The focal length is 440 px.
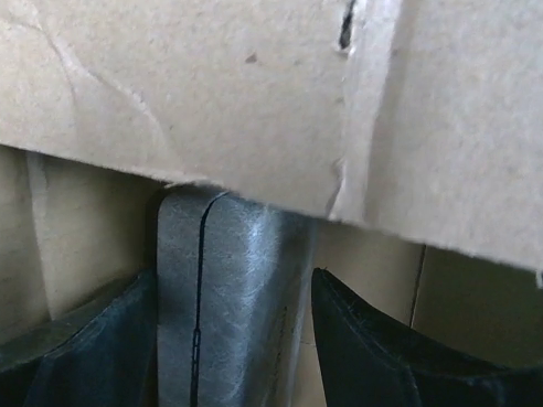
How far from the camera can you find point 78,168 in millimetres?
137

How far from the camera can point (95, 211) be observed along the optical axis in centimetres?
14.5

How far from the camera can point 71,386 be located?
0.08 m

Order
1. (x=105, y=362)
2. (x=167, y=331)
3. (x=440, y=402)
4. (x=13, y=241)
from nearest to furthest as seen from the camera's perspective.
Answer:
(x=440, y=402), (x=105, y=362), (x=13, y=241), (x=167, y=331)

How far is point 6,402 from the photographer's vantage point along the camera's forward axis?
64mm

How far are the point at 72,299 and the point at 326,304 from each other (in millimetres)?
86

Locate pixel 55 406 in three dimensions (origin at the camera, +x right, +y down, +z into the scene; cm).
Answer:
(-4.1, 3.9, 7.8)

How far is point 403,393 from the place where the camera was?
0.07 meters

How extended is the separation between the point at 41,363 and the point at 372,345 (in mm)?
66

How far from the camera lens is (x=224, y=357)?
0.14 m

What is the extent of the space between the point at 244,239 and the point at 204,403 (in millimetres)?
64

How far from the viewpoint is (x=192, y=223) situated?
5.12 inches

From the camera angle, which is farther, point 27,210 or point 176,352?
point 176,352

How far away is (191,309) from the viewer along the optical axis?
0.14 meters

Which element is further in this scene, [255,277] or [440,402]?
[255,277]

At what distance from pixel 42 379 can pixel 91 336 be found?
0.066ft

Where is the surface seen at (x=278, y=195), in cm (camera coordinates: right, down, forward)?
(0.1, -0.2, 9.0)

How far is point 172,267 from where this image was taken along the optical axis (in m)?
0.14

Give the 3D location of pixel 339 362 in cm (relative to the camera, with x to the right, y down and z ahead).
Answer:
(1.8, 4.2, 11.4)

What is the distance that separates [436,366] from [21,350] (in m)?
0.08

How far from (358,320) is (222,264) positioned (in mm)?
44

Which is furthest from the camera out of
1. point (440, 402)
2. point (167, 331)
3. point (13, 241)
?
point (167, 331)

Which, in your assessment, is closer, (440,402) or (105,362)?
(440,402)
